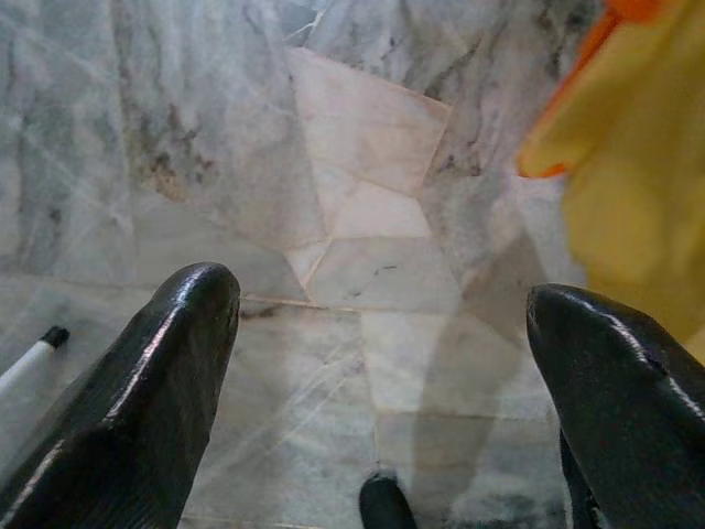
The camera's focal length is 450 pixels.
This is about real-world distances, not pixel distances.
Prompt: I'm wondering how far pixel (x=109, y=162) is from pixel (x=357, y=496).
Response: 66.8 centimetres.

Prompt: What distance is pixel (x=415, y=150) from the camera at?
Response: 78.7 centimetres.

Prompt: What distance is pixel (x=227, y=53) from the camera at?
Response: 81.6 centimetres.

Prompt: Tell me how far into the scene pixel (x=259, y=40) sits, measured from the camera.
Response: 82.8 centimetres.

Prompt: distance from camera to pixel (x=563, y=32)?
Response: 88.5 centimetres.

Prompt: Is pixel (x=109, y=162) or is pixel (x=248, y=489) the farther one from the camera?
Response: Pixel (x=109, y=162).

Prompt: If you measured straight from pixel (x=227, y=53) to pixel (x=259, y=40) with a ruler, what would you get?
Response: 6.5 centimetres.

